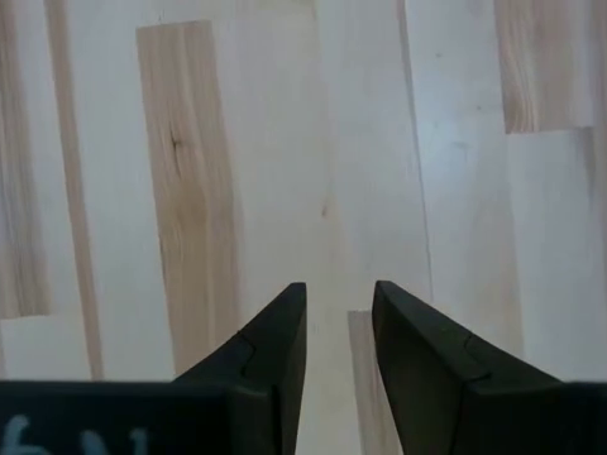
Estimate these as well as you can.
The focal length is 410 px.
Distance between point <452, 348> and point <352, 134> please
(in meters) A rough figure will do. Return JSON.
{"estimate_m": 0.15}
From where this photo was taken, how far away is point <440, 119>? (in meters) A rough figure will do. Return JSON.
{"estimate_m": 0.21}
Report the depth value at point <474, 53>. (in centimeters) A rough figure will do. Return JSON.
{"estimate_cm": 20}
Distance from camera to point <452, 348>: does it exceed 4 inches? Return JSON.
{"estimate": false}
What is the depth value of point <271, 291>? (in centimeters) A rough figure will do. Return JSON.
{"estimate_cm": 21}
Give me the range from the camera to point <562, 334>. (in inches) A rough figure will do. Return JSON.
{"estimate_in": 8}
